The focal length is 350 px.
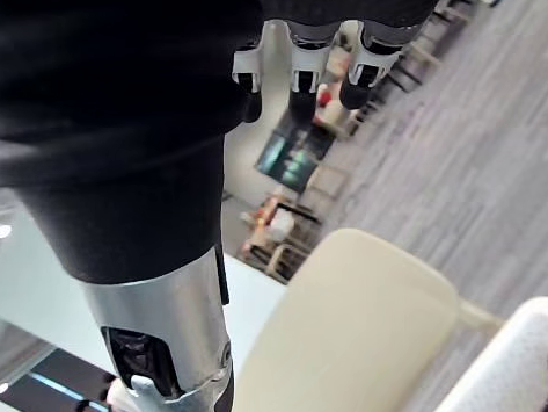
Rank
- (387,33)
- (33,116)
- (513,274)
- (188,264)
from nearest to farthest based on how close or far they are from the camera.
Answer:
(33,116) → (188,264) → (387,33) → (513,274)

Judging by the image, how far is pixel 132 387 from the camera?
8.0 centimetres

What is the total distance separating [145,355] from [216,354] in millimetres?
17

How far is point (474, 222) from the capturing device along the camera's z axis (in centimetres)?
136.1

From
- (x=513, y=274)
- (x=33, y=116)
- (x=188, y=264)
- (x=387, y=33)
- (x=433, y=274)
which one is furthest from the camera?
(x=513, y=274)

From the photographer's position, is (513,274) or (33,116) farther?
(513,274)

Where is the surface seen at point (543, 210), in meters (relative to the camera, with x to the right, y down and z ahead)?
(0.823, 0.013, 1.091)

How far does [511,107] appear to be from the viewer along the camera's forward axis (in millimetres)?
1525

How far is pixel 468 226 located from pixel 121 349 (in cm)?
152.3

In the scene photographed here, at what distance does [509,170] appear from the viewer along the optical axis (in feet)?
4.356

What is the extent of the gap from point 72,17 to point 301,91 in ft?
0.424

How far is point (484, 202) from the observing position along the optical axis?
1364 mm

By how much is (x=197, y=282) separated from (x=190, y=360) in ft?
0.068

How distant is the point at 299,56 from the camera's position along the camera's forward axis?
14.1cm

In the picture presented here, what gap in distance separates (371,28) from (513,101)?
1776 mm

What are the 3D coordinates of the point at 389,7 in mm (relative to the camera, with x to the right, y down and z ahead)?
(29, -50, 87)

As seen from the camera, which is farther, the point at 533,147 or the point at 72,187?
the point at 533,147

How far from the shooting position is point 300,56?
0.141 m

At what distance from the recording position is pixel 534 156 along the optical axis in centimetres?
124.6

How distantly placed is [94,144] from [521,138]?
165.1 cm

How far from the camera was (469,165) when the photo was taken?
1.584 metres

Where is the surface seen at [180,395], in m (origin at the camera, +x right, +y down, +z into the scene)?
(-0.021, 0.042, 0.079)
